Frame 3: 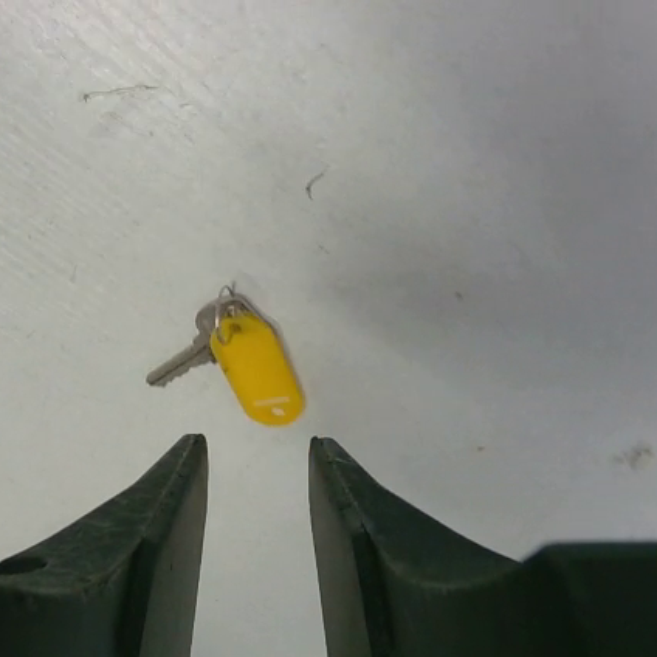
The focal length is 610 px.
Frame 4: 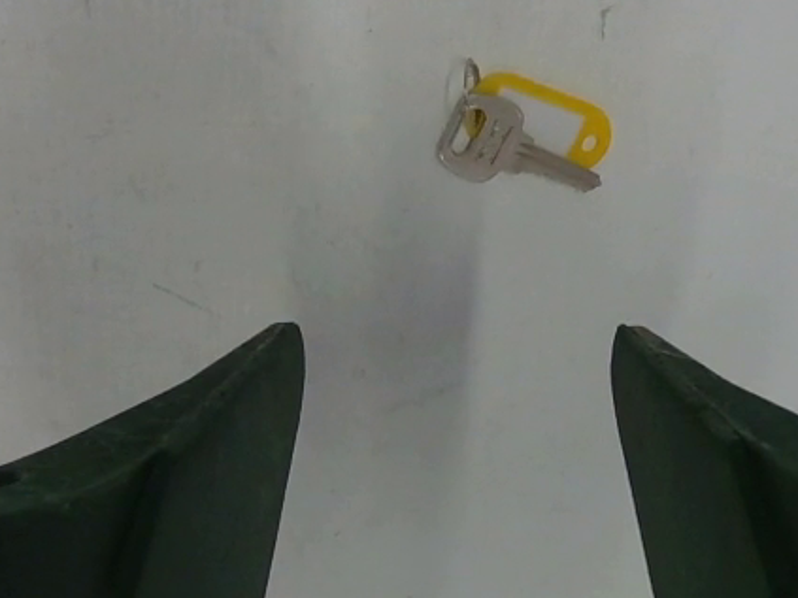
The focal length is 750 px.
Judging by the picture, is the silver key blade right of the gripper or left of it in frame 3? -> left
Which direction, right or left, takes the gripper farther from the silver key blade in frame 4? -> left
